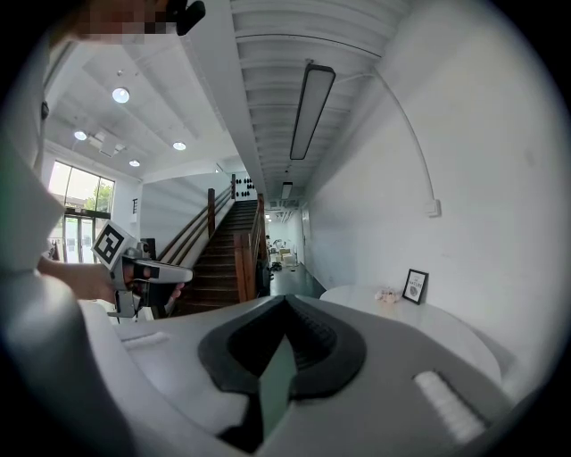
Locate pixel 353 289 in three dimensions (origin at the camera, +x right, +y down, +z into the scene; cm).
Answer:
(59.4, 52.7, 102.8)

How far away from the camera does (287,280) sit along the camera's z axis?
3573mm

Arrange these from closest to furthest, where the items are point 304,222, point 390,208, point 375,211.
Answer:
1. point 390,208
2. point 375,211
3. point 304,222

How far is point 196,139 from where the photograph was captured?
394.3 cm

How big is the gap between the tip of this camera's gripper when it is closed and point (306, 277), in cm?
384.5

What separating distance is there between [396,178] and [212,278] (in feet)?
9.183

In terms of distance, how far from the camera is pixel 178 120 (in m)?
2.899

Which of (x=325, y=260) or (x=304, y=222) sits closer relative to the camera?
(x=325, y=260)

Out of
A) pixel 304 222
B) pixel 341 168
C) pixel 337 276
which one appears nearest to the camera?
pixel 341 168

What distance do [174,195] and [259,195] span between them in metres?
2.035

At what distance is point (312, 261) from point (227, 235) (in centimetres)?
241.7

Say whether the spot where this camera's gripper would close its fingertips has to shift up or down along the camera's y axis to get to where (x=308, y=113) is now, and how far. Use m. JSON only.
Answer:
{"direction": "up", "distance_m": 1.024}

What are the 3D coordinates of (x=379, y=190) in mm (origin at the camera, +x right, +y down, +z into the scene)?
(836, -334, 1021)

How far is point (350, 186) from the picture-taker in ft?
4.951

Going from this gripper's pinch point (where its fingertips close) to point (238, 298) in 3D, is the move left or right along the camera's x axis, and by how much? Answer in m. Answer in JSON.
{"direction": "left", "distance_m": 0.728}

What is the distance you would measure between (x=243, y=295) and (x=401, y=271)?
150.9cm

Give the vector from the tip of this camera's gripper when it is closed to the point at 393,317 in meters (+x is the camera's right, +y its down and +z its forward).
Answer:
(0.628, 0.453, 0.450)

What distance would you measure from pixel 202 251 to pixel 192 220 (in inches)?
29.75

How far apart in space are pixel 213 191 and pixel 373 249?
13.130 feet

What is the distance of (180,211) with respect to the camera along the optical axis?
2.254m

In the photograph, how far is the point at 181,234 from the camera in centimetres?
218.8

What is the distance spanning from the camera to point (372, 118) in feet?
2.938

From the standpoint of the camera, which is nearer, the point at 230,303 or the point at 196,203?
the point at 230,303

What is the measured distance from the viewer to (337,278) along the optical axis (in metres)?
2.008

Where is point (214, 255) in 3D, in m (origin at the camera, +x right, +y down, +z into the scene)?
(-1.546, 0.602, 2.746)

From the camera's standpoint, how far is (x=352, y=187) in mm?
1458

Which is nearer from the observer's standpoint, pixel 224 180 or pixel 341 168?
pixel 341 168
